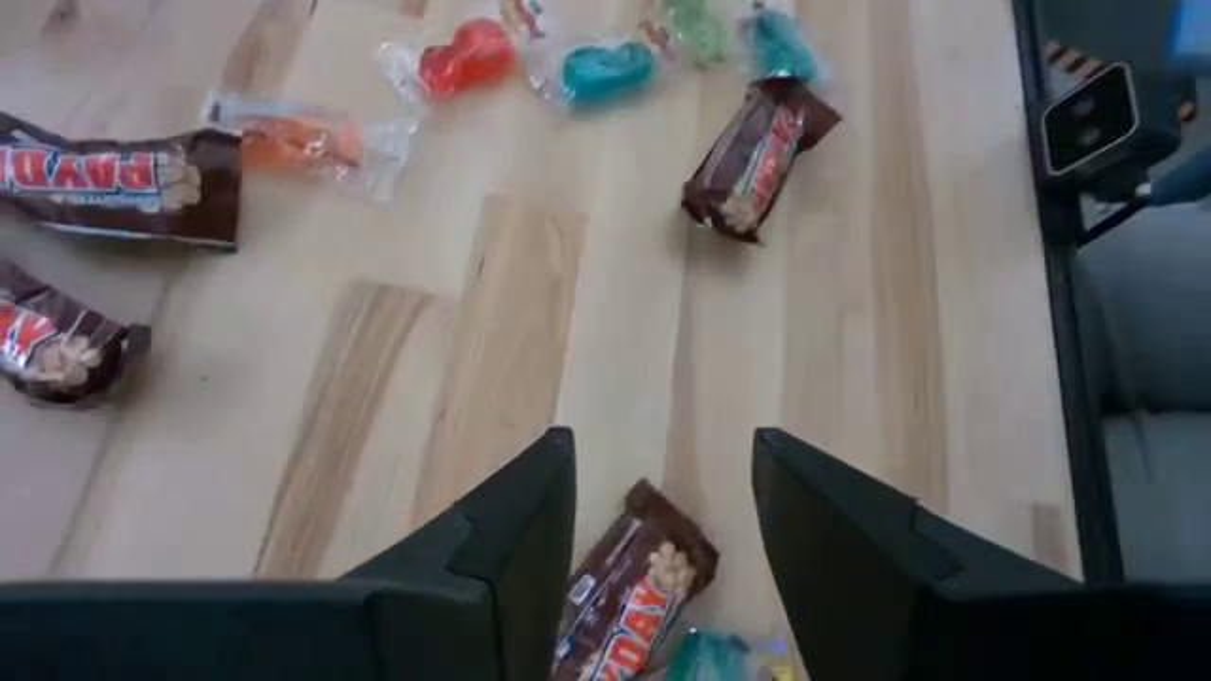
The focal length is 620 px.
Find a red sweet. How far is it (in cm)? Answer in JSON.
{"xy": [468, 63], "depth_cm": 26.3}
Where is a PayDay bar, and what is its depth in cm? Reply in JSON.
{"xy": [133, 190], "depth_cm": 19.7}
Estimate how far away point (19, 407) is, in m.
0.194
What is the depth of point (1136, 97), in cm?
27.6
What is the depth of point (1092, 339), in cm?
29.9
